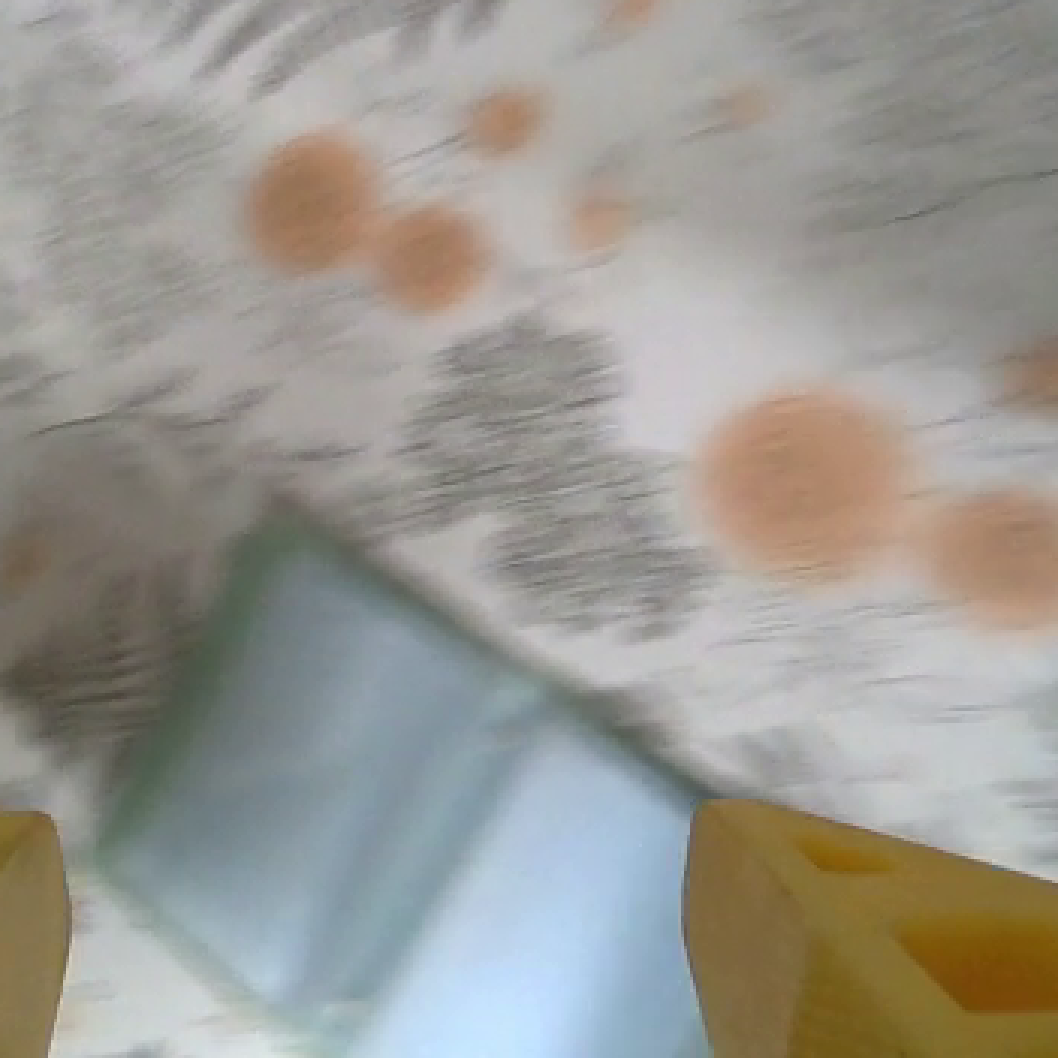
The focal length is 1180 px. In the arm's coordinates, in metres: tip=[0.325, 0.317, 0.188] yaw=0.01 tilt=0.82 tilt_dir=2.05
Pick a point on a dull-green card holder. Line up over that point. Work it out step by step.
Dull-green card holder: pixel (369, 818)
Where the gripper would land: (737, 780)
Gap right in the image ≈ -0.084 m
Gap up in the image ≈ -0.008 m
Image right, in the arm's axes = (cos(yaw), sin(yaw)) = (cos(0.01), sin(0.01)) = (1.000, 0.010)
Image up, in the arm's axes = (-sin(yaw), cos(yaw)) = (-0.010, 1.000)
Move = gap right × image right + gap up × image up = -0.084 × (1.000, 0.010) + (-0.008) × (-0.010, 1.000) = (-0.084, -0.009) m
New position = tip + move = (0.325, 0.317) + (-0.084, -0.009) = (0.241, 0.308) m
Distance to move = √((-0.084)² + (-0.009)²) = 0.084 m
Already lined up (within 0.02 m)? 0.084 ≥ 0.02, so no
